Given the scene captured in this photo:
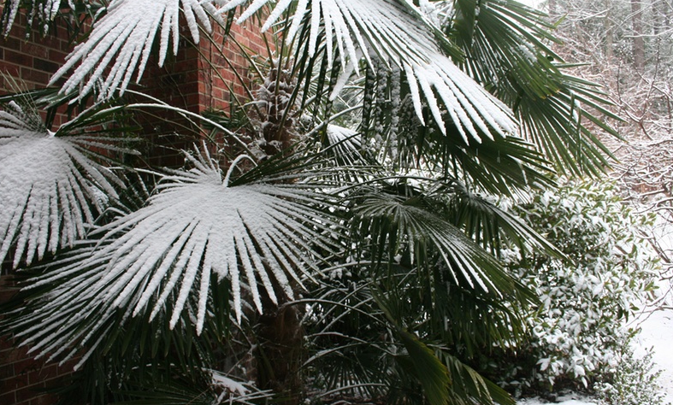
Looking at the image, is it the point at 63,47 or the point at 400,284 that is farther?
the point at 63,47

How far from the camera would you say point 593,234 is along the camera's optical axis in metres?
3.45

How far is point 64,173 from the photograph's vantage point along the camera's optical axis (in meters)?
1.46

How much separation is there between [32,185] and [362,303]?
140 centimetres

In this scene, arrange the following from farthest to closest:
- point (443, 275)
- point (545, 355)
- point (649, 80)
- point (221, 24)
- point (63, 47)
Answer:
point (649, 80) → point (545, 355) → point (63, 47) → point (443, 275) → point (221, 24)

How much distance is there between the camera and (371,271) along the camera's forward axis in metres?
1.82

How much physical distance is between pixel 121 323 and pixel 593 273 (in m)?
3.25

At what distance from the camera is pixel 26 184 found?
1396 millimetres

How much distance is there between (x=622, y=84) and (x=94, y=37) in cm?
818

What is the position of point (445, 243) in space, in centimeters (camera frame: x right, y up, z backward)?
(38, -14, -161)

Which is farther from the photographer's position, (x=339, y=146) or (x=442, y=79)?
(x=339, y=146)

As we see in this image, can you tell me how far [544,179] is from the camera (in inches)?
79.6

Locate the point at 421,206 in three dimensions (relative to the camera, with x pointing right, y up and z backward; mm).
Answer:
(354, -16, -1944)

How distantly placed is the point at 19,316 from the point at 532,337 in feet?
10.3

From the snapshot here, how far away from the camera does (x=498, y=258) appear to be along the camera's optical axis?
6.35 ft

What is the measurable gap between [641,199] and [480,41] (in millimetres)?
5149

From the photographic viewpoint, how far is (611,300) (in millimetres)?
3383

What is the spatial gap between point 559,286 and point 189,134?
2.79 metres

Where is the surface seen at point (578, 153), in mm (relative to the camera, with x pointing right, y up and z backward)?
(1008, 205, -1925)

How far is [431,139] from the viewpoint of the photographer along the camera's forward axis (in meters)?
2.03

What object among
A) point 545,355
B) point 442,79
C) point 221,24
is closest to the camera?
point 442,79

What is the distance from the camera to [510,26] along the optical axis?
1.81 m

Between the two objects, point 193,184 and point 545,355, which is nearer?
point 193,184
